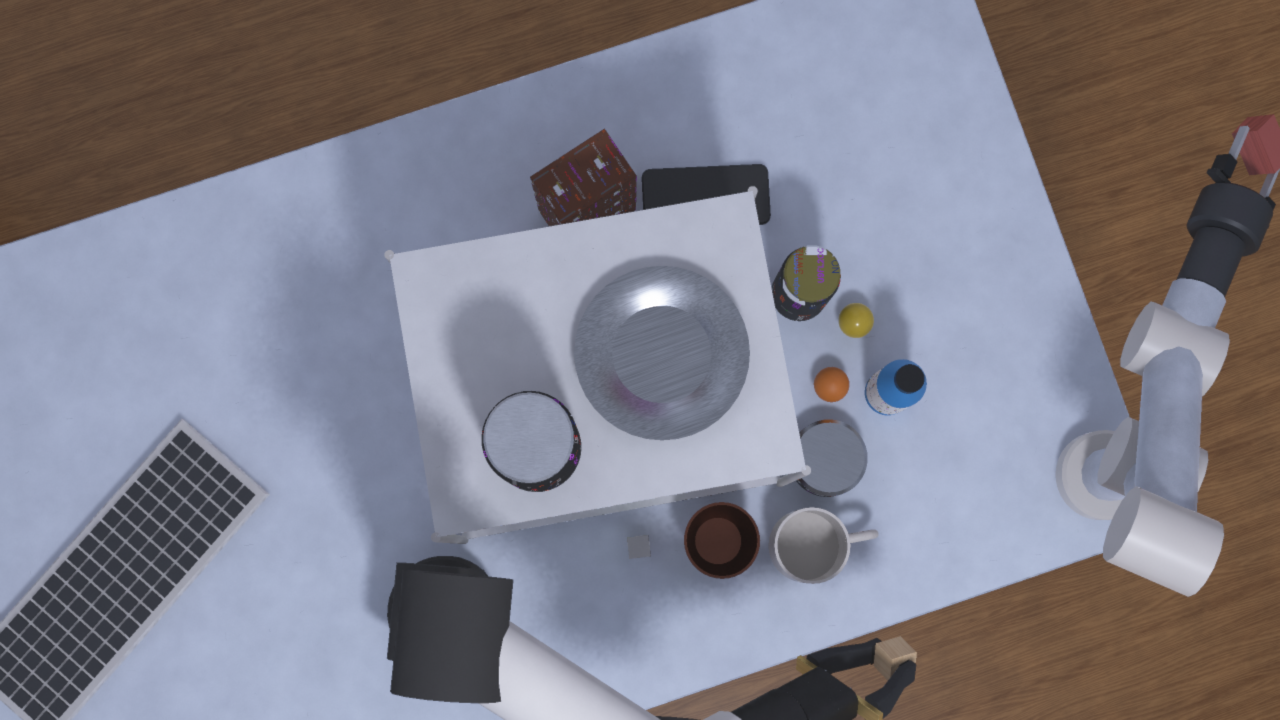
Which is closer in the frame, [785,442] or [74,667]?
[785,442]

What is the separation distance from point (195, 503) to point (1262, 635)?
1829mm

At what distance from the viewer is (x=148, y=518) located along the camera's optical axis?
182.3cm

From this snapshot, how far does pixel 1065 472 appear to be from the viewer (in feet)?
5.969

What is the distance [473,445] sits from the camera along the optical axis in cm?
157.8

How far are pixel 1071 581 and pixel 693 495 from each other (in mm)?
1175

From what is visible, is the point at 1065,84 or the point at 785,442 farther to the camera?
the point at 1065,84

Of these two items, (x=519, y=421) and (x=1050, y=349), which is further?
(x=1050, y=349)

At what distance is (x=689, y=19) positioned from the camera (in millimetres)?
2885

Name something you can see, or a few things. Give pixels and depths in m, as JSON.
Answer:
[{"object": "ball", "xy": [856, 320], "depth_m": 1.832}, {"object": "keyboard", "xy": [122, 575], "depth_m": 1.816}]

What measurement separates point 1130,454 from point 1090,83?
4.618ft

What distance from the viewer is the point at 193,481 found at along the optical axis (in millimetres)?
1829

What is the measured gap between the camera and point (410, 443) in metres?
1.852

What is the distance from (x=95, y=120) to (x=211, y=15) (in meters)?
0.271

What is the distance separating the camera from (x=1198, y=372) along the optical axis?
165.4 cm

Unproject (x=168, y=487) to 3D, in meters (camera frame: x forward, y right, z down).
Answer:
(1.831, -0.524, 0.142)

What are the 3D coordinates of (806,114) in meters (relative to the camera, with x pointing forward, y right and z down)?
(1.900, 0.192, -0.283)

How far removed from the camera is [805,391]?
6.110 ft
